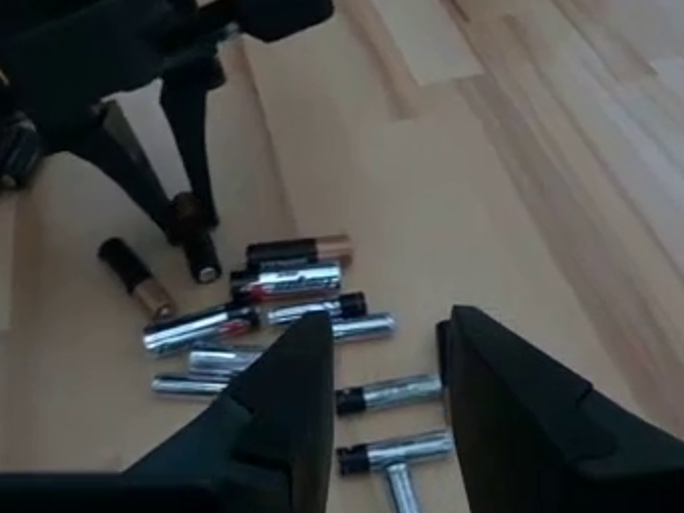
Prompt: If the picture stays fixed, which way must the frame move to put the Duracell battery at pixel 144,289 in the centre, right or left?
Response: Left

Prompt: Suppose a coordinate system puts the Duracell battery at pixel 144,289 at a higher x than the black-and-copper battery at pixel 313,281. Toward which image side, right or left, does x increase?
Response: Left

